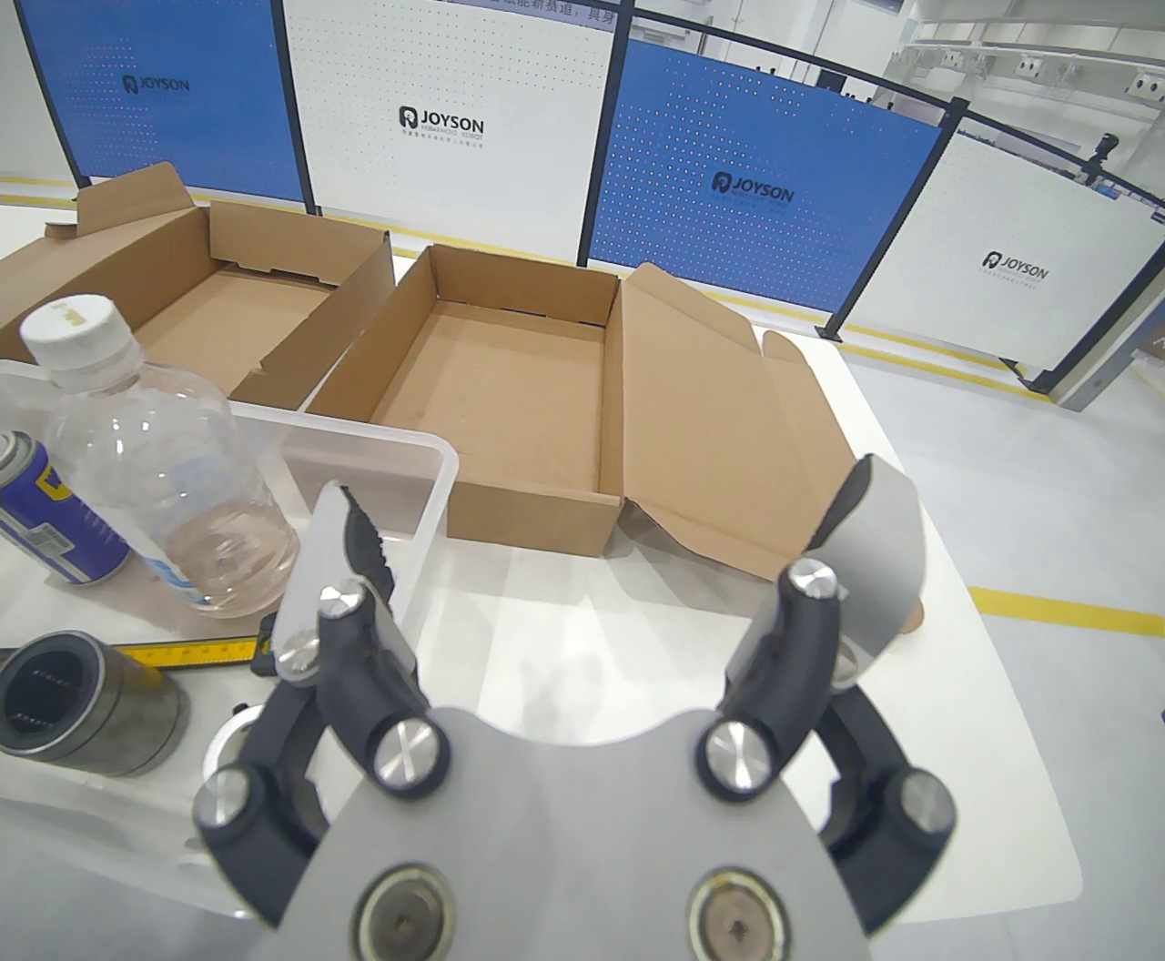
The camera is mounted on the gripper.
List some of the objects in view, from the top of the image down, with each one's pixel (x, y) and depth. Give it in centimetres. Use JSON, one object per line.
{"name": "white partition panel", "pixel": [479, 126], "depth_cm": 197.4}
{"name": "blue partition panel", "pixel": [716, 172], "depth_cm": 200.8}
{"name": "white partition panel", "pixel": [1000, 253], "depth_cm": 206.4}
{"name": "open cardboard box", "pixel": [259, 303], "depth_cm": 45.1}
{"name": "open cardboard box", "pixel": [563, 396], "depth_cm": 43.2}
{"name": "clear plastic bottle", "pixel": [158, 453], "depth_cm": 16.4}
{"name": "yellow tape measure", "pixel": [206, 652], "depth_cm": 22.6}
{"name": "white ring", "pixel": [213, 759], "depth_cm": 19.1}

